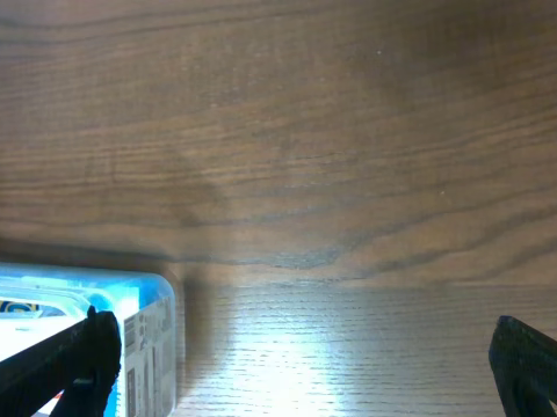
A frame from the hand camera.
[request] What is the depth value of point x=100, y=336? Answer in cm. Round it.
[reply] 9cm
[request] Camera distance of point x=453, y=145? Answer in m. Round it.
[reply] 0.23m
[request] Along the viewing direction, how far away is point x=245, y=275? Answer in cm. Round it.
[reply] 28cm
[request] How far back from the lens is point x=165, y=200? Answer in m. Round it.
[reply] 0.29m
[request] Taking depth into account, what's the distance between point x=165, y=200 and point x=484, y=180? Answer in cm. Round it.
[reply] 23cm
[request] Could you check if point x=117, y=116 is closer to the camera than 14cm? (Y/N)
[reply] N
